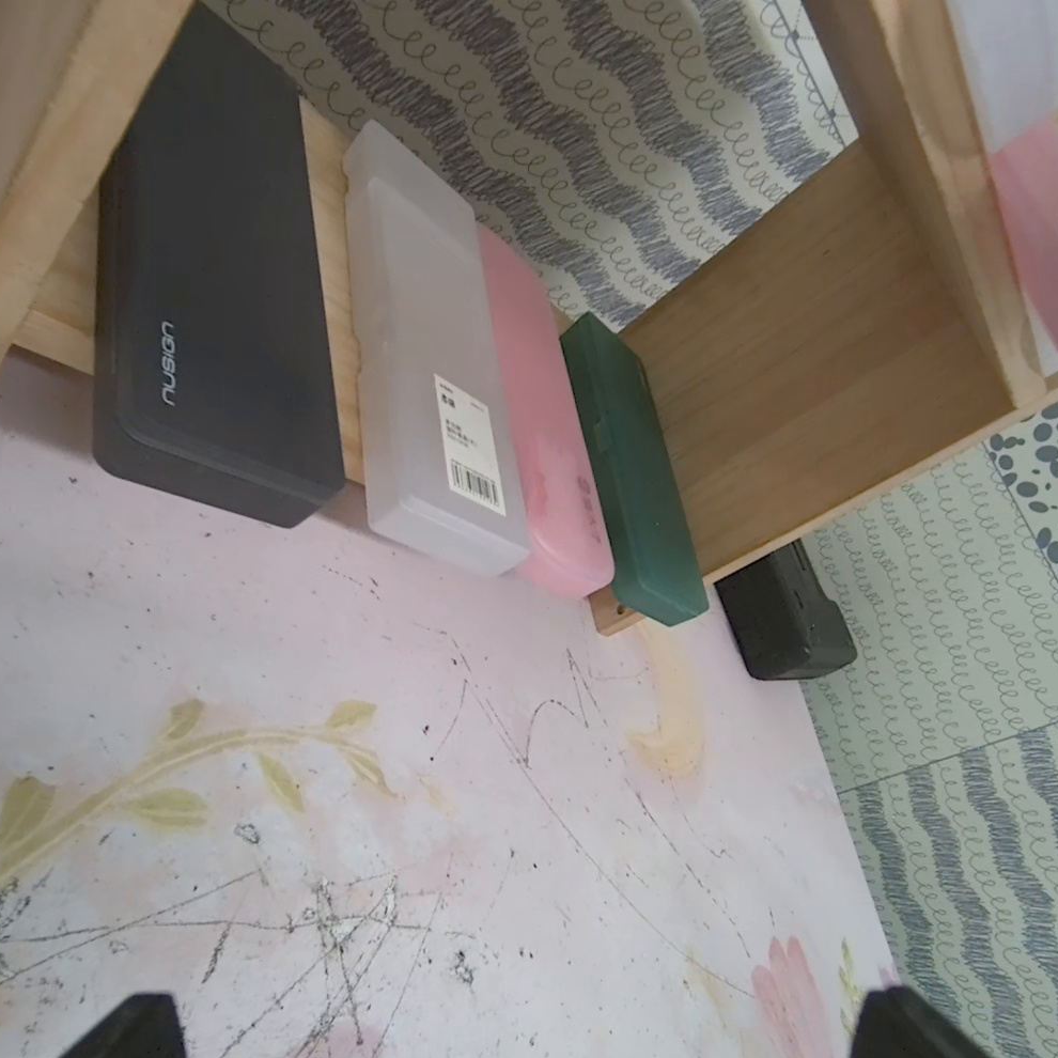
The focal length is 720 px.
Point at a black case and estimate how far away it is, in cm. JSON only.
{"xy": [216, 286], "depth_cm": 22.5}
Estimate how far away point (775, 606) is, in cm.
69.2
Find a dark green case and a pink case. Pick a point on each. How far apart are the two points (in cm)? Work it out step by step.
Dark green case: at (629, 467), depth ~ 43.4 cm
Pink case: at (532, 441), depth ~ 35.9 cm
Gap across the image ~ 6.0 cm
Depth gap = 43.4 - 35.9 = 7.5 cm
Total distance = sqrt(gap across the image**2 + depth gap**2) = sqrt(6.0**2 + 7.5**2) = 9.6 cm
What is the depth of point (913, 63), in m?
0.19
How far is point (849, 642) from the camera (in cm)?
78.6
